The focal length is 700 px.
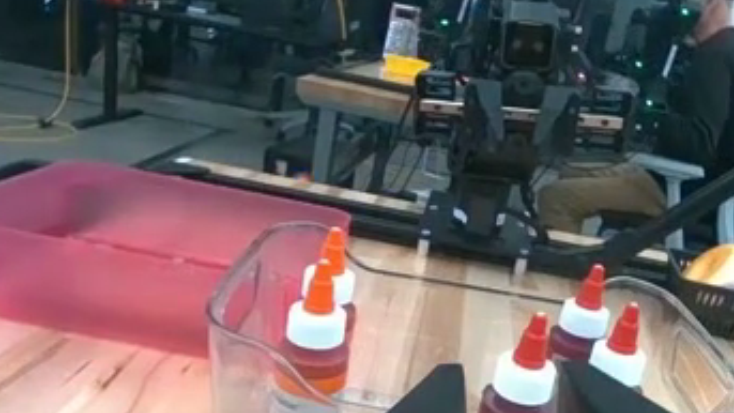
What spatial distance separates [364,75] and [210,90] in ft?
9.786

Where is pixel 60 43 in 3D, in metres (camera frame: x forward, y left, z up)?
(5.118, 2.053, 1.087)

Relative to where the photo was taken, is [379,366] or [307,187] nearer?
[379,366]

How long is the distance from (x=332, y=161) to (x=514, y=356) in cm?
199.3

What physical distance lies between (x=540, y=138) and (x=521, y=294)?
0.603 ft

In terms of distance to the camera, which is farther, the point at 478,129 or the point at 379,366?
the point at 478,129

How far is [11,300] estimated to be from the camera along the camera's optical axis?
488mm

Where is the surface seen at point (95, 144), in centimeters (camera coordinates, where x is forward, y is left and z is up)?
(412.9, 149.6, 33.2)

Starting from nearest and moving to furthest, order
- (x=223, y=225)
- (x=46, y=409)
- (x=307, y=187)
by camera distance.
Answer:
(x=46, y=409)
(x=223, y=225)
(x=307, y=187)

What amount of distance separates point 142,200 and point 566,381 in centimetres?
59.8

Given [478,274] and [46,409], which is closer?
[46,409]

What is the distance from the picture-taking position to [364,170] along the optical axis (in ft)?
10.376

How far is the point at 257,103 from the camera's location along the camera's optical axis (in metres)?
5.126

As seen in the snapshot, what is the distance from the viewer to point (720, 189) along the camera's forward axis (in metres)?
0.699

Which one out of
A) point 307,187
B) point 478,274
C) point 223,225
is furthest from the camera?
point 307,187

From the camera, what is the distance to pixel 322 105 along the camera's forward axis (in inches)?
84.37

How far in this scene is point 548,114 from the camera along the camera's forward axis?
55.7 centimetres

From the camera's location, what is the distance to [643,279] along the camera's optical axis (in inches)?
28.80

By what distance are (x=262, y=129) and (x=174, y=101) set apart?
66.8 cm

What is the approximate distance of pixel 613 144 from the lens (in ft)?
1.905

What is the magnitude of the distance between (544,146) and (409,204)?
0.348m

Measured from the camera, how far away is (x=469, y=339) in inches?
22.04

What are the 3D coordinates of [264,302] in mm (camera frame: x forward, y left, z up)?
(413, 59, -57)
